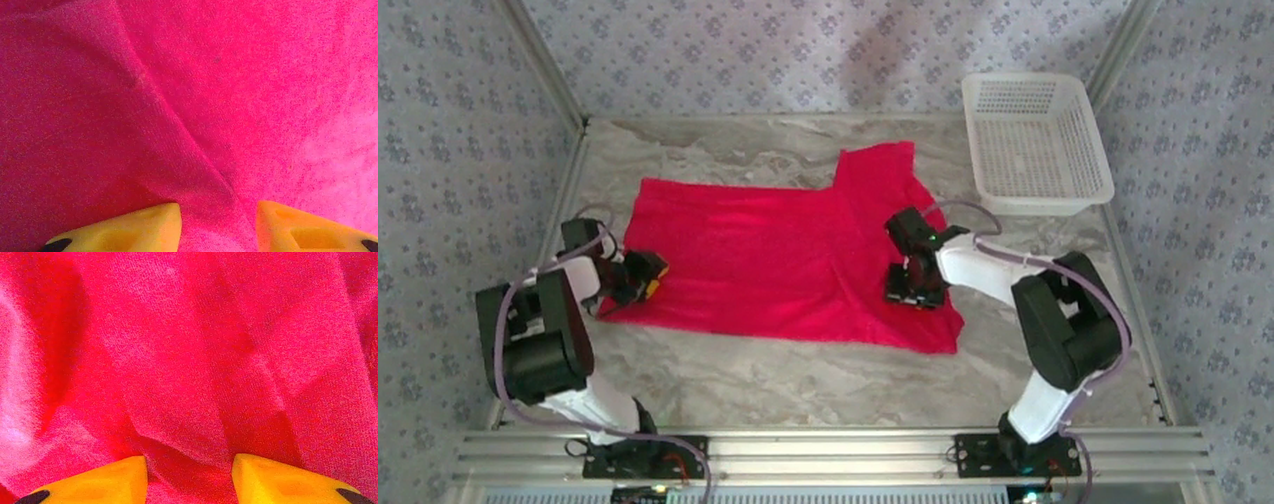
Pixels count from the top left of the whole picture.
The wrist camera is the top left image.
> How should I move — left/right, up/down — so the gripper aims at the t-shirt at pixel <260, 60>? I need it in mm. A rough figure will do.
16 mm to the right; 51 mm up
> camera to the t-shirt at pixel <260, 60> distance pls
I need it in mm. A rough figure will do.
Roughly 93 mm
